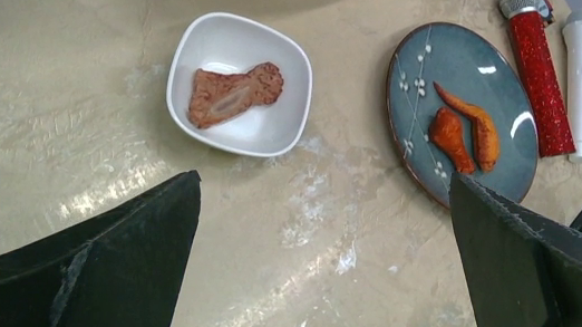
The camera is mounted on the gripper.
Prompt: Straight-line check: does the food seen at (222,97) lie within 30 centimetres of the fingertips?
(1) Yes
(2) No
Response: (1) Yes

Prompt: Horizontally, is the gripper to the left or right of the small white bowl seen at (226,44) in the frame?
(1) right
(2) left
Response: (1) right

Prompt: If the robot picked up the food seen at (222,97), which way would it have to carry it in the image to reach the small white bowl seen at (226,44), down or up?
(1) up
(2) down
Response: (1) up

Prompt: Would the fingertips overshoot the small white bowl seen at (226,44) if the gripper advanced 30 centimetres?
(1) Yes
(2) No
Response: (1) Yes

